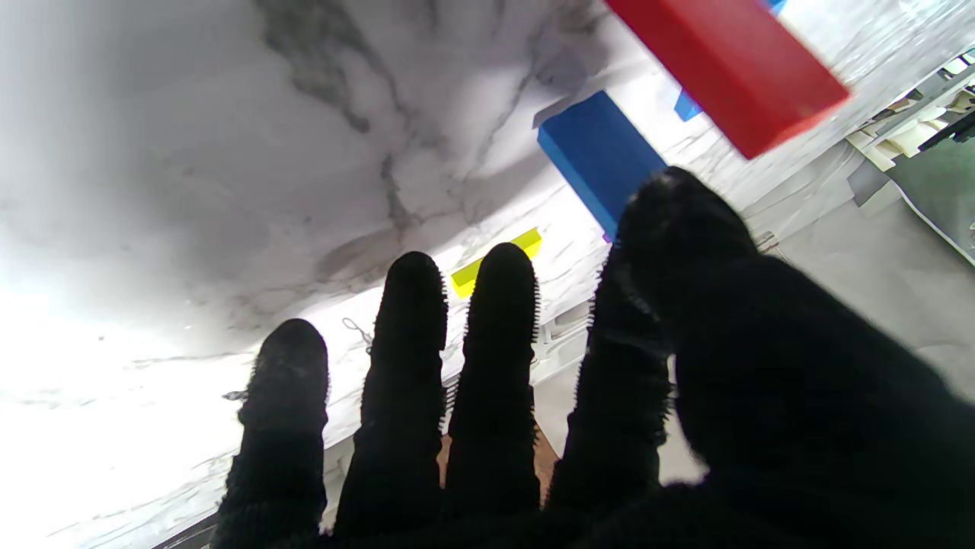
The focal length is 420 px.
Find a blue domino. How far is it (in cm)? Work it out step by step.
Location: (604, 157)
Opposite edges: (571, 186), (640, 134)
Apparent size = √((640 - 571)² + (186 - 134)²) = 86 px
Physical size ≈ 2.2 cm
Distance = focal length × physical size / apparent size = 420 × 2.2 / 86 = 10.7 cm
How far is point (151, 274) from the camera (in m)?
0.080
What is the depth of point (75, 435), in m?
0.119
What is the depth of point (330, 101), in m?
0.068
